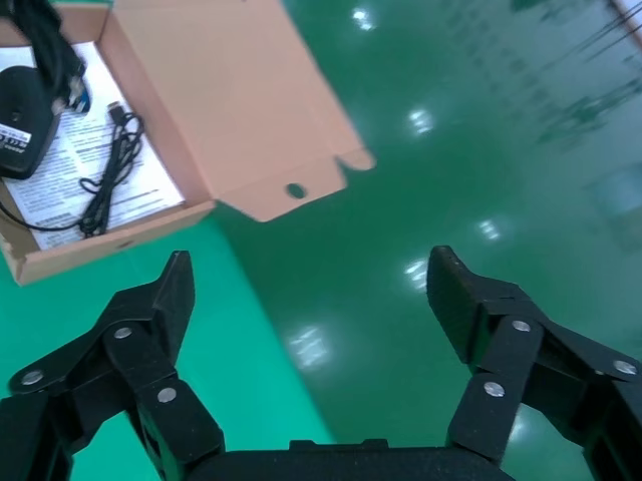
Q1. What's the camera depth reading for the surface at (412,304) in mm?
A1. The depth is 649 millimetres.

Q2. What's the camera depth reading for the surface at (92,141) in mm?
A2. The depth is 417 millimetres.

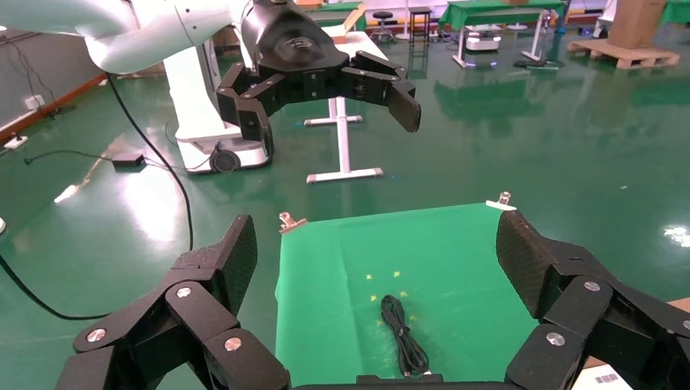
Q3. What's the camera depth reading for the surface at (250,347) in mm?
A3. The depth is 80 millimetres.

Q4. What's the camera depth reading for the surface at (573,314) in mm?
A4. The depth is 86 millimetres.

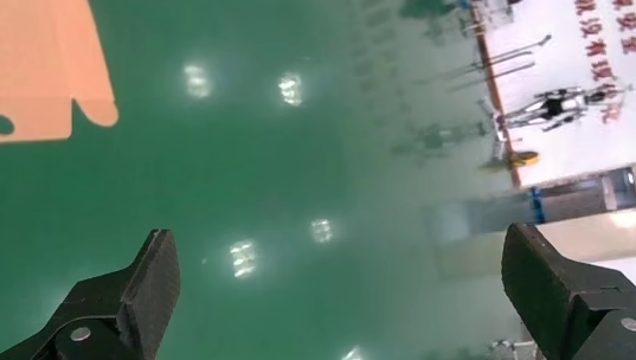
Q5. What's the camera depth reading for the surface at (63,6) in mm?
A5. The depth is 574 millimetres.

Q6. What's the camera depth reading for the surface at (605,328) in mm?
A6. The depth is 96 millimetres.

